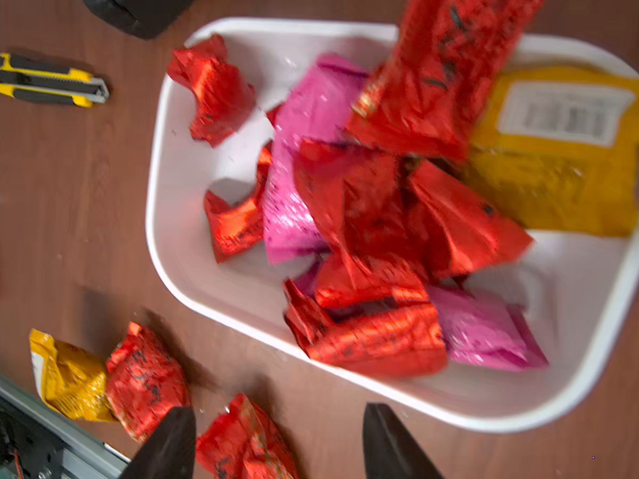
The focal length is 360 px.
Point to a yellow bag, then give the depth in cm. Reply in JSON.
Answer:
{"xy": [561, 149], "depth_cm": 14.2}

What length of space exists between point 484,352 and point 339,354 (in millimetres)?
69

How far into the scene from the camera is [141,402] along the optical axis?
283mm

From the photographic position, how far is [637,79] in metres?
0.13

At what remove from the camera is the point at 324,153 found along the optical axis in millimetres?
175

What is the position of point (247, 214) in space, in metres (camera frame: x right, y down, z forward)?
(-0.049, -0.016, 0.231)

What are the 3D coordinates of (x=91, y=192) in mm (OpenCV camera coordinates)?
(-218, -42, 317)

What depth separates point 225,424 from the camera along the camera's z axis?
10.24 inches

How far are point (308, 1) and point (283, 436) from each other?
302 mm

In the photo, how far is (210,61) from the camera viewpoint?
0.19 meters

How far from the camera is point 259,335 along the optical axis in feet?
0.67

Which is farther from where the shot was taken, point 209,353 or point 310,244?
point 209,353

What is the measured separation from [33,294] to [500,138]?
45.0 cm

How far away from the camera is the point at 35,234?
349 mm

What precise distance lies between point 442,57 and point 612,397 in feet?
0.66

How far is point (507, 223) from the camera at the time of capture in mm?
154

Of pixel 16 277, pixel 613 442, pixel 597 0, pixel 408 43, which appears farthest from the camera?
pixel 16 277

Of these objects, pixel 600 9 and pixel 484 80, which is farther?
pixel 600 9
